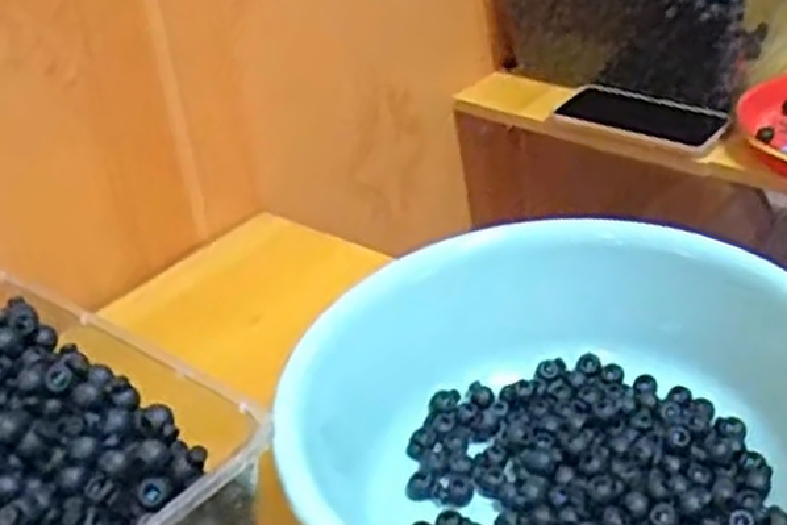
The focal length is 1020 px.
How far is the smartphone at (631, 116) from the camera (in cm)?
97.7
